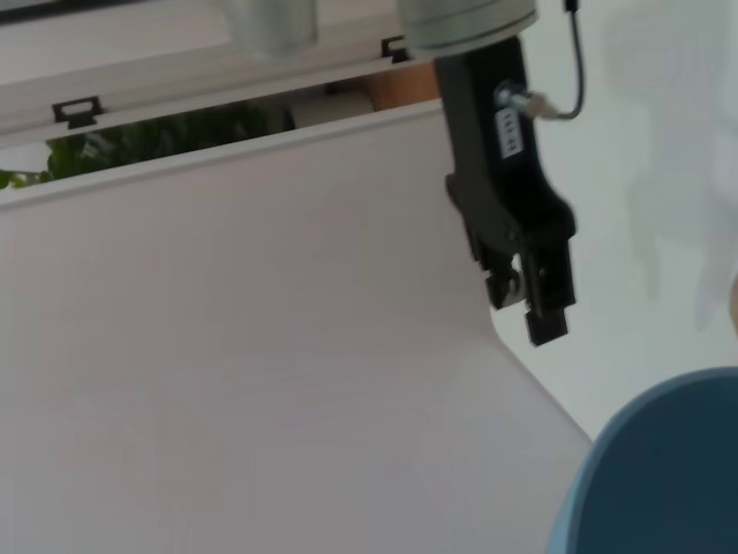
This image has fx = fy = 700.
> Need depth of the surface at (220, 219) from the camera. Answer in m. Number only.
1.022
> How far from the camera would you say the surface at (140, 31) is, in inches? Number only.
49.8
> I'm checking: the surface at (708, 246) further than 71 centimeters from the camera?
no
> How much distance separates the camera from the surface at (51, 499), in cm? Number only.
60.5
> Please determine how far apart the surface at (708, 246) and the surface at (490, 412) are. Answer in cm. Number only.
28.2
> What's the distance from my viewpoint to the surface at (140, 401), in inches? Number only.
27.7
